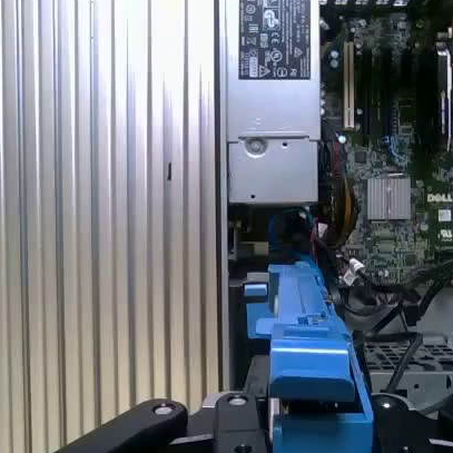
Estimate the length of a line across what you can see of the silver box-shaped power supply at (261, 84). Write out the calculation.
Physical size ≈ 6.5 cm
Edges: (225, 85), (318, 83)
Size in pixels = sqrt((318 - 225)^2 + (85 - 83)^2) = 93 px
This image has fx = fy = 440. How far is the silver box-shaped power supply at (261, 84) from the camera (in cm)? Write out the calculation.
Distance from the camera = focal length * physical size / size in pixels = 440 * 6.5 / 93 = 30.8 cm
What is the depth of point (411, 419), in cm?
10.8
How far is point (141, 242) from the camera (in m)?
0.47
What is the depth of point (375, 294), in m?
0.45
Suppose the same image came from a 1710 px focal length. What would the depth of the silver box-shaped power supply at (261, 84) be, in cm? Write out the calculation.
Distance from the camera = focal length * physical size / size in pixels = 1710 * 6.5 / 93 = 119.5 cm
